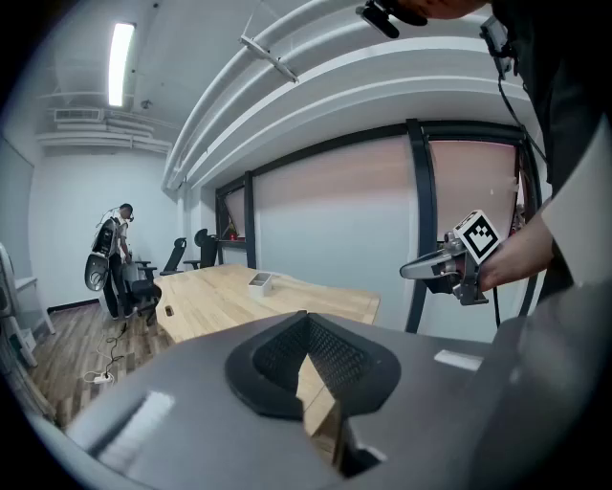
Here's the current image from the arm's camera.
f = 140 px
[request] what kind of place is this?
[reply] an office-like room
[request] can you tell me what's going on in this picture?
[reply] a fisheye view past a dark gripper shows a room with a wooden table, a person standing on the far left, and an arm on the right with a gripper device that has a black and white marker on it.
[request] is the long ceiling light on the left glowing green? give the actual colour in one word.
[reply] white
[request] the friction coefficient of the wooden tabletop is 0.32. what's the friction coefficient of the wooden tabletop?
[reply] it's 0.32
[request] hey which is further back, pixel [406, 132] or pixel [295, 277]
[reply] pixel [295, 277]
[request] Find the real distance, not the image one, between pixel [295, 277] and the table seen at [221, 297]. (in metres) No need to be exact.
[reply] 0.88 m
